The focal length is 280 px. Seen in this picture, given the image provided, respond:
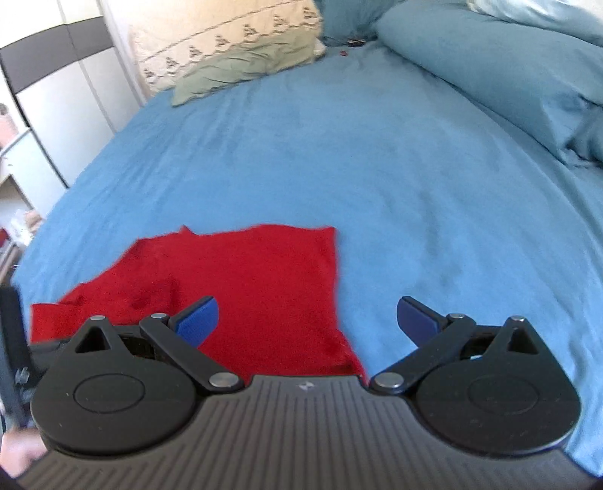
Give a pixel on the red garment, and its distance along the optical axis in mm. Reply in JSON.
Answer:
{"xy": [245, 283], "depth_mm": 267}

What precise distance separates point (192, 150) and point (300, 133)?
0.263 meters

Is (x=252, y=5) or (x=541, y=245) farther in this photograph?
(x=252, y=5)

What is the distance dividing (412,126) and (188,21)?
1.361 metres

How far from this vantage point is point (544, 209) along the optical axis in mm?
241

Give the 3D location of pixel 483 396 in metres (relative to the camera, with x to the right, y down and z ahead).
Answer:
(0.040, 0.035, 0.046)

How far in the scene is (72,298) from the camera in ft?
0.990

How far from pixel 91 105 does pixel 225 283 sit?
1506 millimetres

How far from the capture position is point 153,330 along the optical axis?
0.078 m

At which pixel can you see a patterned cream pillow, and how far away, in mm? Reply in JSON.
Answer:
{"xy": [211, 42], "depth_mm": 1087}

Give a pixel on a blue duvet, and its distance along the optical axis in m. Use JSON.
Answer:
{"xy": [490, 64], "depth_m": 0.324}

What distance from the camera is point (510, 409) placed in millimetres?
39

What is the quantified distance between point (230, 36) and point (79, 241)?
1.205 meters

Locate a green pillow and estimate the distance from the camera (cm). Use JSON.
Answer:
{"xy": [241, 68], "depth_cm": 89.7}

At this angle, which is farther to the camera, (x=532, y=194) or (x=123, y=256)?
(x=123, y=256)

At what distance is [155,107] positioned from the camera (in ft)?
3.599

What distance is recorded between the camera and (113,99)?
1.209 metres

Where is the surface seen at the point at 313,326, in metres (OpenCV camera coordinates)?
(0.006, 0.071, 0.222)

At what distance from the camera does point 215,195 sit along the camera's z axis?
41.1cm

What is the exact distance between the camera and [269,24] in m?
1.050

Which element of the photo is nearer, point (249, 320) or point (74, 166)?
point (249, 320)
